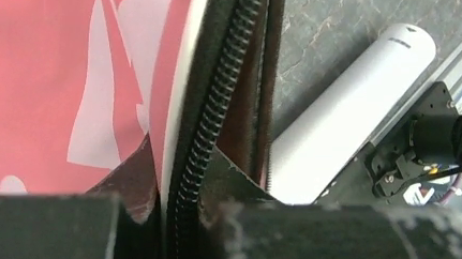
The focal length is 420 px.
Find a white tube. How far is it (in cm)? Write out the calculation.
Pixel: (326, 136)
Opposite edges: (324, 92), (371, 133)
Span in pixels = sqrt((371 - 324)^2 + (133 - 92)^2) = 62 px
Physical span ≈ 6.3 cm
Distance from the camera = focal length * physical span / span in pixels = 420 * 6.3 / 62 = 42.7 cm
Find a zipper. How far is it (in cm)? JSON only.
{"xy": [185, 195], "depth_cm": 7.8}
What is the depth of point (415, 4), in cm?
60.0
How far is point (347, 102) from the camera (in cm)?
44.0
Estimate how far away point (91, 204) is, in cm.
3.5
